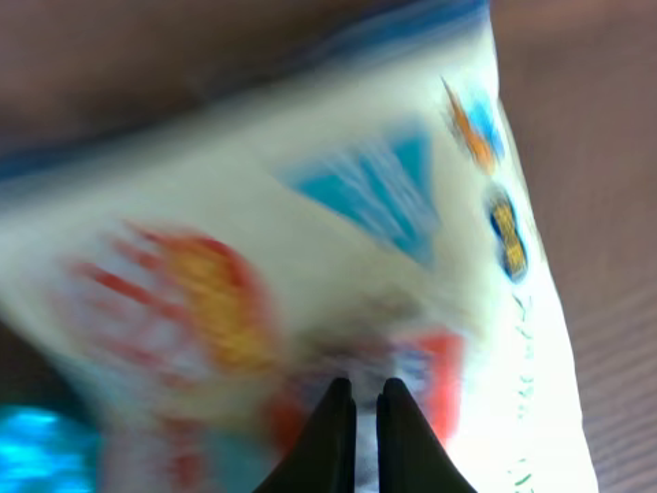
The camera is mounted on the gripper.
Between the spot at pixel (259, 288) and the spot at pixel (77, 240), what's the distance?
[A] 2 inches [B] 1 inch [C] 4 inches
Answer: A
Taking 10 inches as the threshold, is the spot at pixel (310, 347) beyond it from the camera?
[A] No [B] Yes
Answer: A
From the camera, how far is the spot at pixel (77, 240)?
[A] 3 inches [B] 8 inches [C] 5 inches [D] 14 inches
Answer: C
